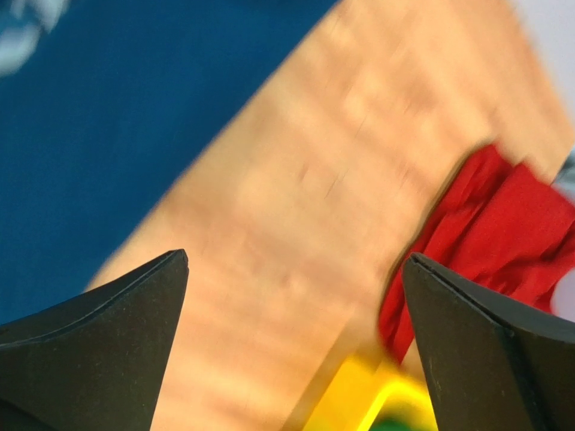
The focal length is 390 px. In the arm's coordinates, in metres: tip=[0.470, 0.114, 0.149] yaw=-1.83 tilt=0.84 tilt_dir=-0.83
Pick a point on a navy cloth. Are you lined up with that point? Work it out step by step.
Navy cloth: pixel (52, 161)
Going straight down, the gripper lands at: (195, 207)
Gap right in the image ≈ -0.079 m
Gap up in the image ≈ 0.034 m
Image right, in the arm's axes = (cos(yaw), sin(yaw)) = (cos(-1.83), sin(-1.83)) = (-0.256, -0.967)
Image up, in the arm's axes = (-sin(yaw), cos(yaw)) = (0.967, -0.256)
Move = gap right × image right + gap up × image up = -0.079 × (-0.256, -0.967) + 0.034 × (0.967, -0.256) = (0.053, 0.068) m
New position = tip + move = (0.470, 0.114) + (0.053, 0.068) = (0.523, 0.182) m
Distance to move = √(0.053² + 0.068²) = 0.086 m
Lined up (within 0.02 m)? 0.086 ≥ 0.02, so no
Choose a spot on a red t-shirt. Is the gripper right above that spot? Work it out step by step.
Red t-shirt: pixel (502, 233)
Going straight down, the gripper lands at: (195, 207)
Gap right in the image ≈ 0.291 m
Gap up in the image ≈ -0.050 m
Image right, in the arm's axes = (cos(yaw), sin(yaw)) = (cos(-1.83), sin(-1.83)) = (-0.256, -0.967)
Image up, in the arm's axes = (-sin(yaw), cos(yaw)) = (0.967, -0.256)
Move = gap right × image right + gap up × image up = 0.291 × (-0.256, -0.967) + (-0.050) × (0.967, -0.256) = (-0.123, -0.269) m
New position = tip + move = (0.470, 0.114) + (-0.123, -0.269) = (0.347, -0.155) m
Distance to move = √((-0.123)² + (-0.269)²) = 0.296 m
Lined up (within 0.02 m)? 0.296 ≥ 0.02, so no
